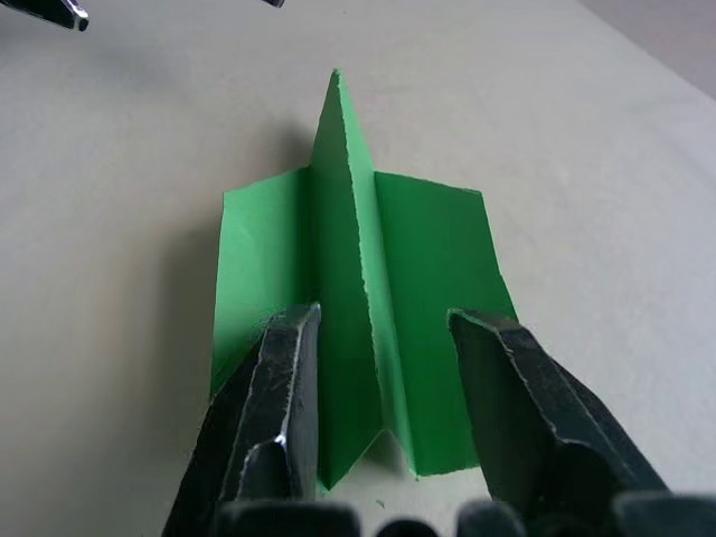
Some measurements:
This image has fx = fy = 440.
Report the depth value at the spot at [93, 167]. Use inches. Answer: 6.2in
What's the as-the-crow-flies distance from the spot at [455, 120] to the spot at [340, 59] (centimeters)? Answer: 6.7cm
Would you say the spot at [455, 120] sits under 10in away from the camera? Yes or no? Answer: yes
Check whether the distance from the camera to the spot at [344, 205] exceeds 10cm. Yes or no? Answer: yes
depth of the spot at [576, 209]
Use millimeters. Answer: 169mm
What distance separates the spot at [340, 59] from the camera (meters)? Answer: 0.215m
